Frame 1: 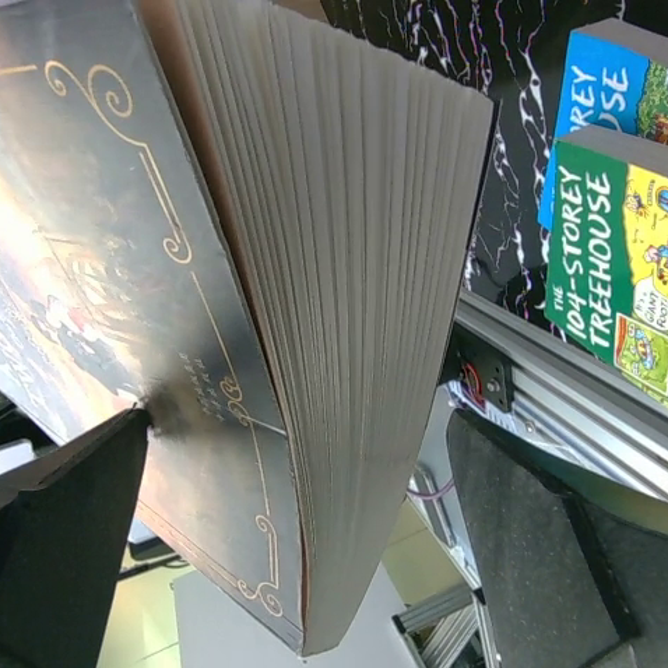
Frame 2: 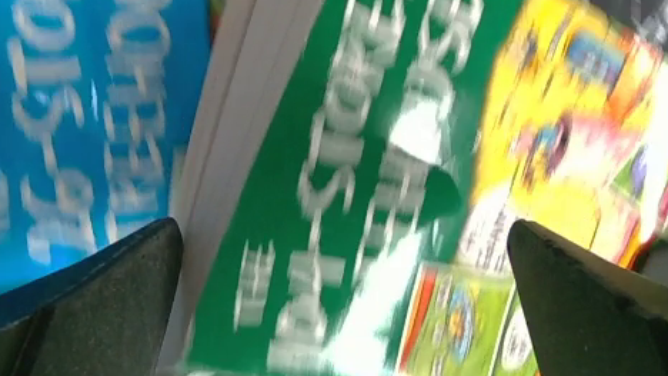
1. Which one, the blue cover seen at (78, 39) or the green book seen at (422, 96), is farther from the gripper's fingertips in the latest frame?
The blue cover.
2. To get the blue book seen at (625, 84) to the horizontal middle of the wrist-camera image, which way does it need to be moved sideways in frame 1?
Left.
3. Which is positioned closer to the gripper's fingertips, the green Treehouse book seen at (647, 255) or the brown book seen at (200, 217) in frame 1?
The brown book.
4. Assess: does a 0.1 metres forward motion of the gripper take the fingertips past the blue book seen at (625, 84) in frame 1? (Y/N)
N.
